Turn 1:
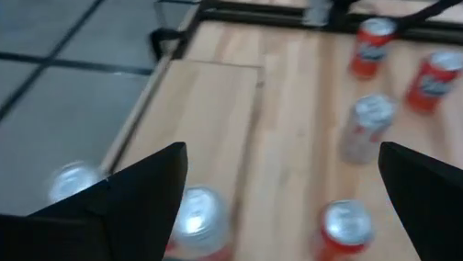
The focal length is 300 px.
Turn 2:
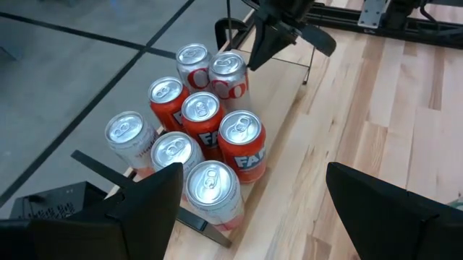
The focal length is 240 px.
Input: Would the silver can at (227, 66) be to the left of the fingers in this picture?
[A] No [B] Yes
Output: B
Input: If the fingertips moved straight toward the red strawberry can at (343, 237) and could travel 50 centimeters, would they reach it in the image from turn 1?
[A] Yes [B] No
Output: A
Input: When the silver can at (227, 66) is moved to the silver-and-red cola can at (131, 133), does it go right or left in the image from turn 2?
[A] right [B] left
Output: B
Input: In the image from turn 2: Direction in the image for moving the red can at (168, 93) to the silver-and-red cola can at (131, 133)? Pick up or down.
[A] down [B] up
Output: A
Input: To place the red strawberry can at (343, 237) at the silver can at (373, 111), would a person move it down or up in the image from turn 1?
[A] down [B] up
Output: B
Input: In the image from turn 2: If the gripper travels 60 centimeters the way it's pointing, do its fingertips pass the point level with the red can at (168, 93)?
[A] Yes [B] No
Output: A
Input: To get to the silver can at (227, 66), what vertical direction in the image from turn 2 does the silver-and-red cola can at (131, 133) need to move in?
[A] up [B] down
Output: A
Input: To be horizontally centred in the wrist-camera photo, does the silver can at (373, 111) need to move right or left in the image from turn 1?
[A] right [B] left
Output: B
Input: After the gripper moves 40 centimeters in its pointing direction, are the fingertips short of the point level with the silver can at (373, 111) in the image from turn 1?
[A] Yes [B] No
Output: B
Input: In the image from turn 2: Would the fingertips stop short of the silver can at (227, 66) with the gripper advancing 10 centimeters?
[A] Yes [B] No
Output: A
